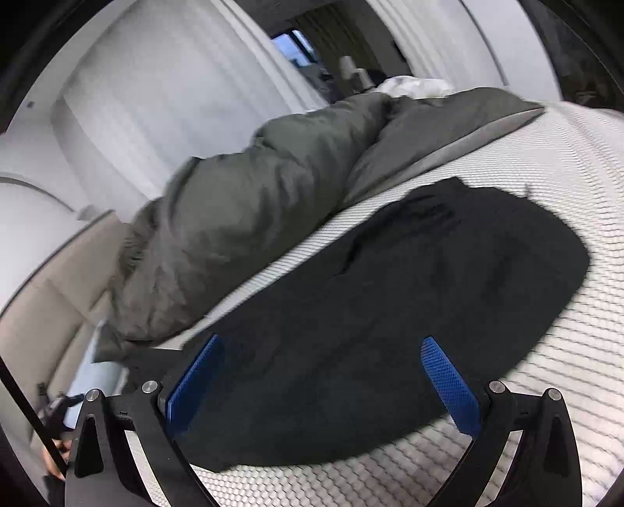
Operator: Along the viewing direction, how far away is the spot at x=230, y=82?
Robot: 114.3 cm
Operator: Give me the range from the camera to the spot at x=513, y=359.
Robot: 11.4 cm
Operator: So how far away from us is the spot at x=382, y=147 in this picture?
Robot: 44.9 cm
Operator: Say which is nearer to the lens: the spot at x=133, y=228 or the spot at x=209, y=227.
Robot: the spot at x=209, y=227
Operator: i need the depth for the spot at x=482, y=141
Robot: 33.8 cm
Operator: Give me the depth of the spot at x=250, y=87.
Robot: 120.0 cm
